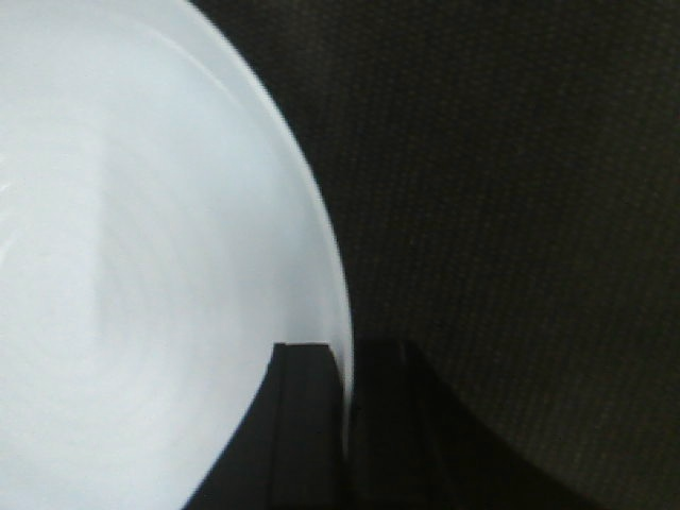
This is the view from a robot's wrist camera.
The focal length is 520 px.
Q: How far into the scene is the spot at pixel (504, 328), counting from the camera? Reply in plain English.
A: Along the camera's viewing axis, the spot at pixel (504, 328) is 11.4 cm out.
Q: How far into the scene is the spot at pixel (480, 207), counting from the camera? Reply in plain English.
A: Along the camera's viewing axis, the spot at pixel (480, 207) is 11.1 cm out.
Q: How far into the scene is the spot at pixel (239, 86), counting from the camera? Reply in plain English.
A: Along the camera's viewing axis, the spot at pixel (239, 86) is 11.4 cm out.
